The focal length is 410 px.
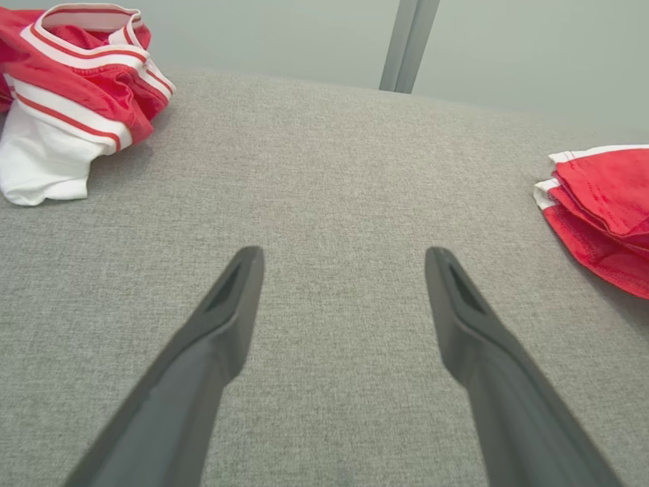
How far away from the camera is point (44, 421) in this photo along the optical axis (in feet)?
0.49

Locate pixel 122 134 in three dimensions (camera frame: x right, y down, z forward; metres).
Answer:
(-0.112, -0.061, 0.222)

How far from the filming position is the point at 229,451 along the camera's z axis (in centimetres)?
15.6

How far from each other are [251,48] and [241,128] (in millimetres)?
456

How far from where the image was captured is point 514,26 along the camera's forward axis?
73.1 cm

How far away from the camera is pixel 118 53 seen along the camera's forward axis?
23.9 cm

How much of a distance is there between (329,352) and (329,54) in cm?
66.1

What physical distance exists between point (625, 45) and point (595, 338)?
0.86 metres

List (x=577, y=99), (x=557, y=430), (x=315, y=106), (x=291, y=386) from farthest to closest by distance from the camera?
(x=577, y=99), (x=315, y=106), (x=291, y=386), (x=557, y=430)

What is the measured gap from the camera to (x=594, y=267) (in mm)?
254

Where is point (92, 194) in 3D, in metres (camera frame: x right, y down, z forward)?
(-0.133, -0.028, 0.231)

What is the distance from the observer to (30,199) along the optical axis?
0.707ft

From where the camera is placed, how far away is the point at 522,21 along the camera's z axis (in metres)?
0.73

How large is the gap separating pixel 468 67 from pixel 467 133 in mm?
485

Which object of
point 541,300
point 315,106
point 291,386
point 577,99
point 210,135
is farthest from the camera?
point 577,99

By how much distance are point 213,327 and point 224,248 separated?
142 mm

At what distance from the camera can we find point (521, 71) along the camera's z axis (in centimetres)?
79.3

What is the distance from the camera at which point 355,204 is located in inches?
10.51

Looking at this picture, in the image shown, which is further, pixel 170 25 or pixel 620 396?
pixel 170 25

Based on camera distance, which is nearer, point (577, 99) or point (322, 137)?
point (322, 137)

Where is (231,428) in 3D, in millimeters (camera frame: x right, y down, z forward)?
(-37, 74, 161)

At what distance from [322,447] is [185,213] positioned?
146 mm

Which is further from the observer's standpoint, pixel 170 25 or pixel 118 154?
pixel 170 25
